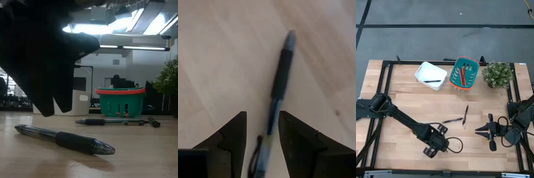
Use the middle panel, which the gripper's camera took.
- sideways alignment to the black pen at x=281, y=74 (centimetres; use signs: + is right): 1.5
